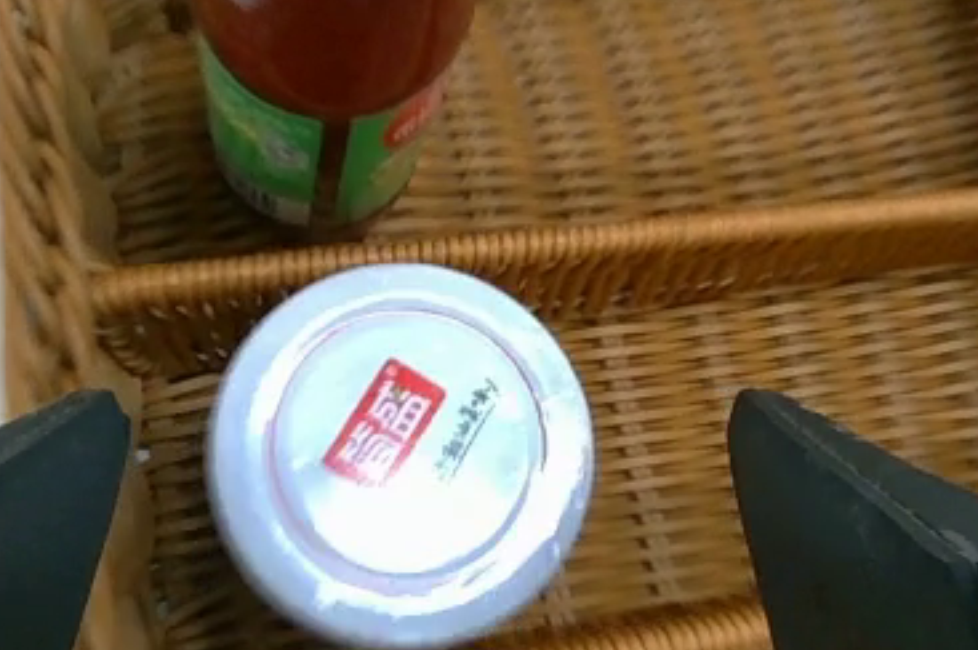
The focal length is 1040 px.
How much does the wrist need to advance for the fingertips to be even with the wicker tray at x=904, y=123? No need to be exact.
0.15 meters.

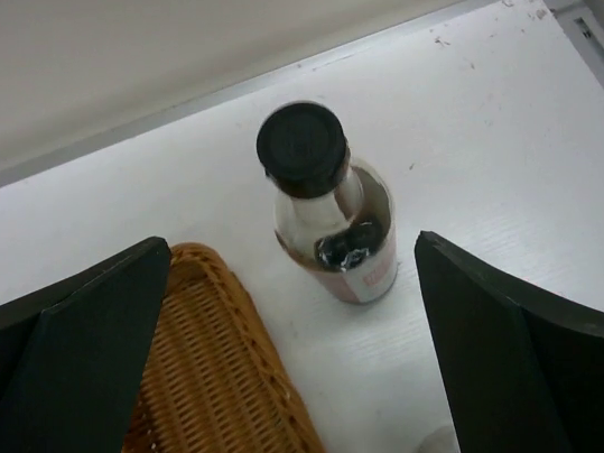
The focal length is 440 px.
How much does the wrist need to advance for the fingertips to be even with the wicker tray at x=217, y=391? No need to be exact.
0.02 meters.

